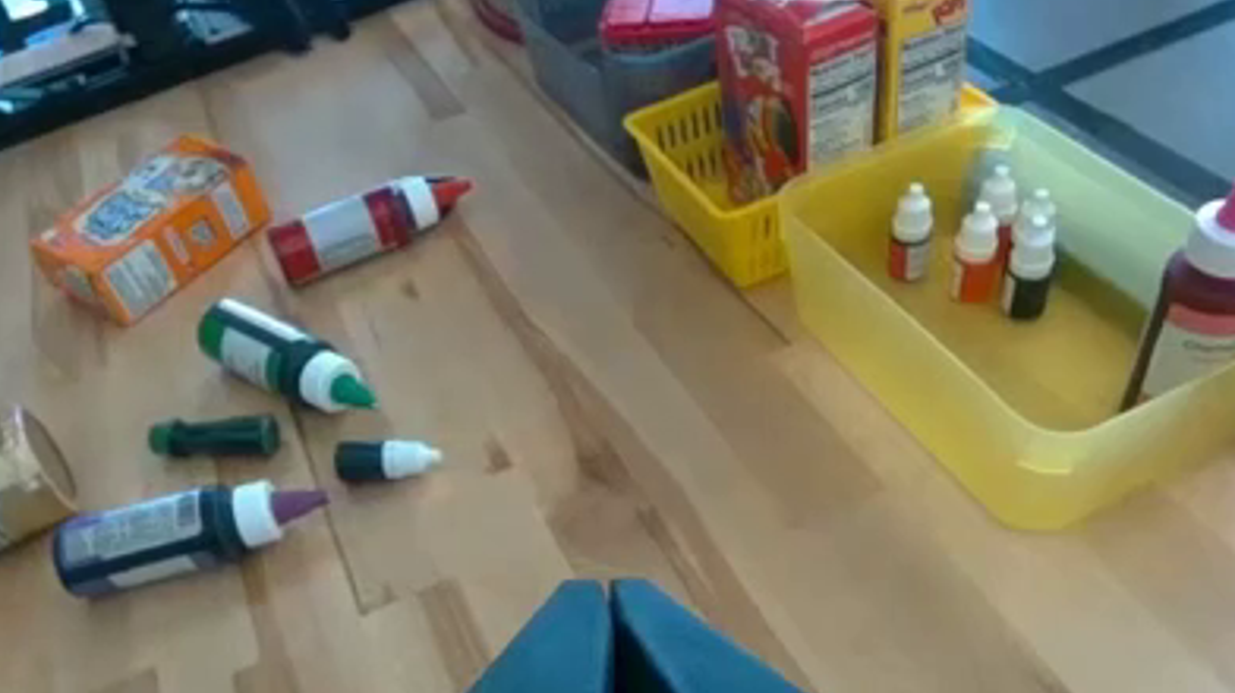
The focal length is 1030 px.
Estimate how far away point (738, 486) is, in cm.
43.4
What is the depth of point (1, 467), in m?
0.458
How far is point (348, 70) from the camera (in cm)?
76.8
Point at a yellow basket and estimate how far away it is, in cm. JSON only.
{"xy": [1012, 429], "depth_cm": 35.4}
